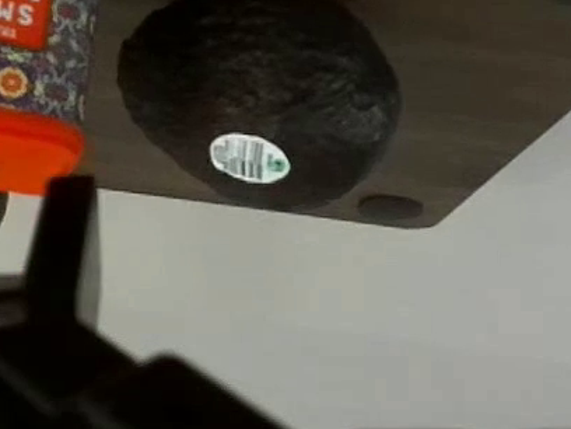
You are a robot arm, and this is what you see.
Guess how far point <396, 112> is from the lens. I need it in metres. 0.315 m.
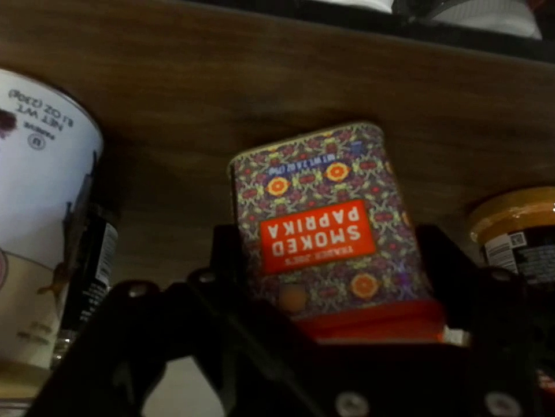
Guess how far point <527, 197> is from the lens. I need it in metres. 0.210 m.
